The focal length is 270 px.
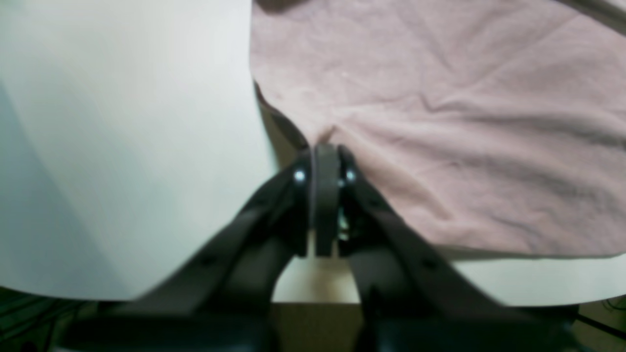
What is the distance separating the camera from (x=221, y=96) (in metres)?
0.191

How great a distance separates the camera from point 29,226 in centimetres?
18.6

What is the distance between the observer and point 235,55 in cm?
19.2

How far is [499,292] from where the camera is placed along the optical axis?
18.5 cm

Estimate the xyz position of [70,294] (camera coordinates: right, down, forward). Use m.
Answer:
(-0.175, 0.081, 0.184)

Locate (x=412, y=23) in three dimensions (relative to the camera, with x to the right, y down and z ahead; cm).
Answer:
(6.8, -11.3, 19.3)

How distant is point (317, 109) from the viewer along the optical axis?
18.9 centimetres

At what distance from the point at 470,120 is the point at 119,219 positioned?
0.260 metres

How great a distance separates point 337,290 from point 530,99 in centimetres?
19.5

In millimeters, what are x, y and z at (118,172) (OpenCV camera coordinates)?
(-143, -5, 188)

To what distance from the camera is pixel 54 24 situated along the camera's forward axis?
0.192m

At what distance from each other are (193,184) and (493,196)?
0.698 feet

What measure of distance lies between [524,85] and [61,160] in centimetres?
33.9

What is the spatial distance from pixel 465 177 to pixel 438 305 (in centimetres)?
16.1

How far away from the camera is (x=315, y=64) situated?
0.637 feet

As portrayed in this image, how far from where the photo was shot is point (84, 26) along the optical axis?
0.631ft

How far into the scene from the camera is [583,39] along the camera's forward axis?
192 millimetres

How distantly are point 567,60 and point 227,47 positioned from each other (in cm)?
24.9
